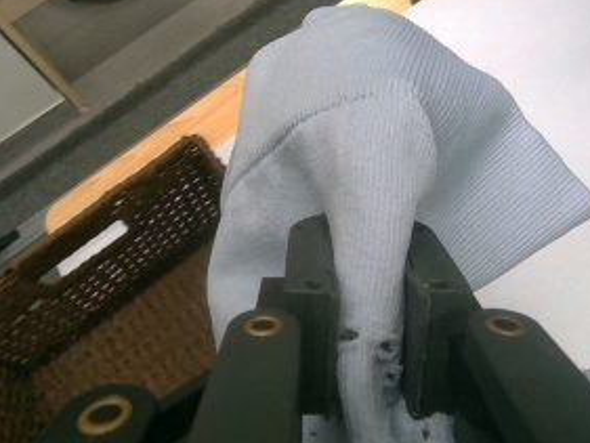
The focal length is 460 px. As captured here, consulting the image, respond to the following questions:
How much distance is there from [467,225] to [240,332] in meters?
0.078

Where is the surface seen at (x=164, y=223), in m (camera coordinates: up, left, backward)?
(-0.002, 0.115, -0.407)

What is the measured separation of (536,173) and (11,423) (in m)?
0.415

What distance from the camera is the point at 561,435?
49 millimetres

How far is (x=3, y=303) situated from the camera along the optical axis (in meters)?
0.355

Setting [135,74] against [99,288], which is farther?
[135,74]

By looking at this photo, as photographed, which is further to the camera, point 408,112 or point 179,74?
point 179,74

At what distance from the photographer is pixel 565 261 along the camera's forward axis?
0.372 meters

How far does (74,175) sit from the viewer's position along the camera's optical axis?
1.334 metres

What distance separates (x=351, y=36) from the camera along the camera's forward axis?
11.4 cm

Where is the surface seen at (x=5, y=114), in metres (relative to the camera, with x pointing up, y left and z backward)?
(0.310, 0.837, -1.331)

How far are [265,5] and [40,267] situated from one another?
138.6 centimetres

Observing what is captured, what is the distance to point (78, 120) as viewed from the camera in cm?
142.9

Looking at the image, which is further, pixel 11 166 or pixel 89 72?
pixel 89 72

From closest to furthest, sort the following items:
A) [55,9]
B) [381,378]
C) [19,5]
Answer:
[381,378] < [19,5] < [55,9]

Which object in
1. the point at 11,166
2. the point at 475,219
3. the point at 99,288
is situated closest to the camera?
the point at 475,219

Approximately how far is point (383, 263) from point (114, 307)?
40.0 cm

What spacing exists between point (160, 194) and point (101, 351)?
15.9cm

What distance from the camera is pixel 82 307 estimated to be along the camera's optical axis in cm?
41.6

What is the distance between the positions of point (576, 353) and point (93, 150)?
1.346 m

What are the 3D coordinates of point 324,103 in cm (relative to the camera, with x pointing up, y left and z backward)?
(2.6, -0.7, -10.0)

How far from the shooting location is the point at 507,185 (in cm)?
11.9

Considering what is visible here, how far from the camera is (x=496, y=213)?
120 mm
